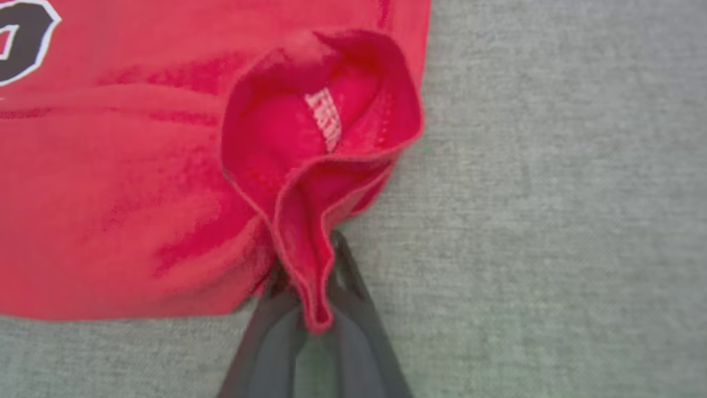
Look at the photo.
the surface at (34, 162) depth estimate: 0.10 metres
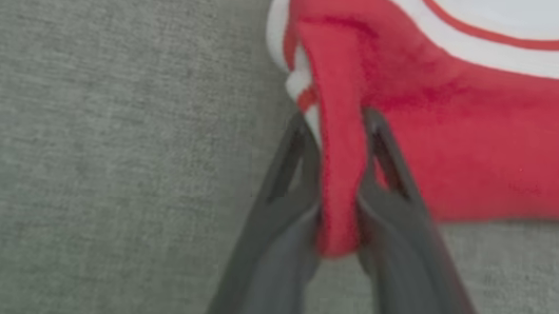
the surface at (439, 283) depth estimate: 0.07 metres
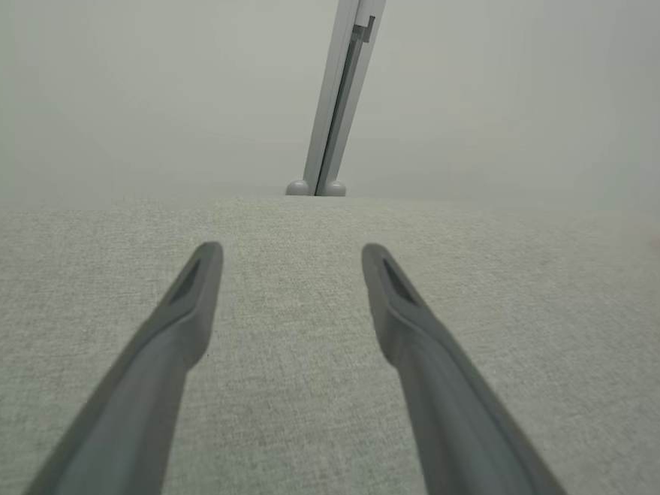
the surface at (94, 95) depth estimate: 0.46 metres
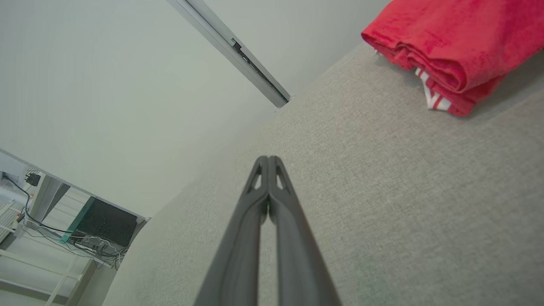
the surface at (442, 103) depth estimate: 0.17 metres
